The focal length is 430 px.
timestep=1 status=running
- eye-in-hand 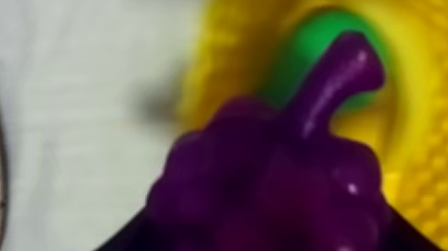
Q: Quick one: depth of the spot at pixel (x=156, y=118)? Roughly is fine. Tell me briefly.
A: The depth of the spot at pixel (x=156, y=118) is 12 inches.
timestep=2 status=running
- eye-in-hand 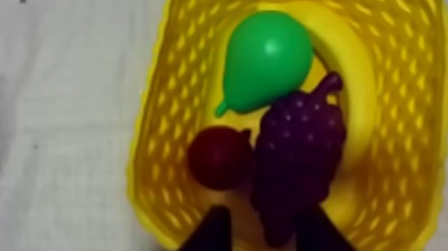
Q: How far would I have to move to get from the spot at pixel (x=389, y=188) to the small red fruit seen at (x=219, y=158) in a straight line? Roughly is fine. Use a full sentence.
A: The spot at pixel (x=389, y=188) and the small red fruit seen at (x=219, y=158) are 5 inches apart.
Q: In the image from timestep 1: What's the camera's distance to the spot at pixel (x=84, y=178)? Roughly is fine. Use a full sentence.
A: Measured from the camera, the spot at pixel (x=84, y=178) is 13 inches away.
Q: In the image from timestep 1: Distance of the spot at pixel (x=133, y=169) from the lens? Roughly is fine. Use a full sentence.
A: The scene depth at the spot at pixel (x=133, y=169) is 12 inches.
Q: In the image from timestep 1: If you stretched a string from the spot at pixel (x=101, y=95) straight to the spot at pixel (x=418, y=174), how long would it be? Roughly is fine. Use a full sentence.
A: The Euclidean distance from the spot at pixel (x=101, y=95) to the spot at pixel (x=418, y=174) measures 9 inches.
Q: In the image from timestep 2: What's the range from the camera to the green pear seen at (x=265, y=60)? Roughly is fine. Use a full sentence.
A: The camera's distance to the green pear seen at (x=265, y=60) comes out to 11 inches.
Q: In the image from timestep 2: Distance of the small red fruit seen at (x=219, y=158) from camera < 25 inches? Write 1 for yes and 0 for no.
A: 1
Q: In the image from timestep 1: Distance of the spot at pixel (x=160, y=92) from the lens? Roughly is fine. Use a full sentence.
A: From the lens, the spot at pixel (x=160, y=92) is about 12 inches away.
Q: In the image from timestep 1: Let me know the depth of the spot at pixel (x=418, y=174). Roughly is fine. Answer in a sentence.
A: The camera's distance to the spot at pixel (x=418, y=174) comes out to 11 inches.
